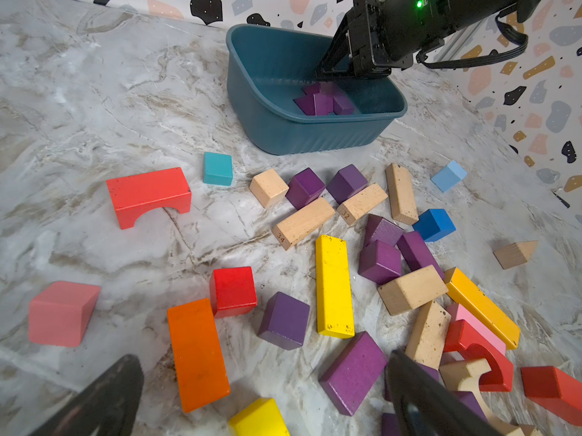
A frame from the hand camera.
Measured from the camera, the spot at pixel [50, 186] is 18.1 centimeters away.
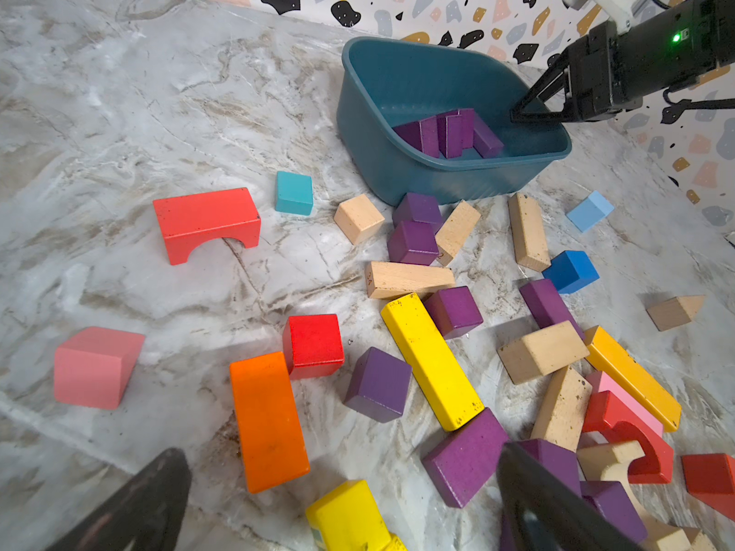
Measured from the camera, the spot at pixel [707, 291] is 43.5 centimeters away.
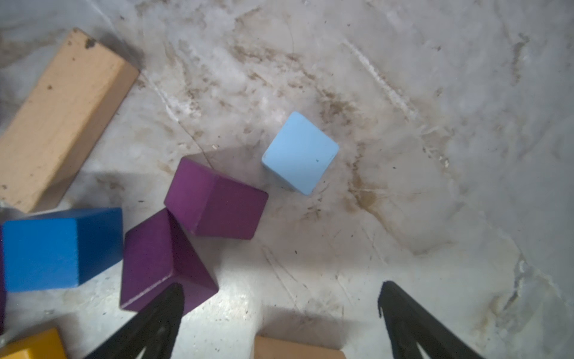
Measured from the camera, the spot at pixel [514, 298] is 14.8 centimeters away.
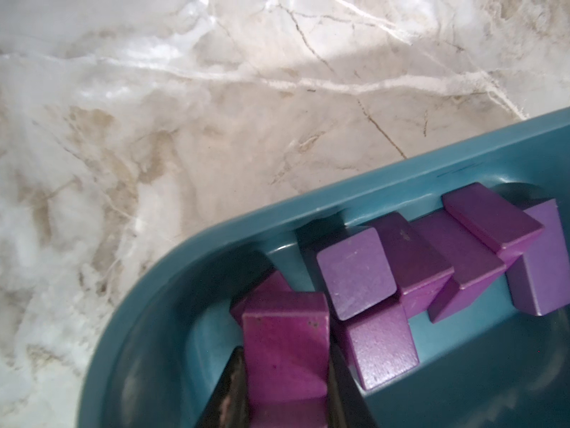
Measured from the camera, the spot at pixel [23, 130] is 10.7 centimeters away.
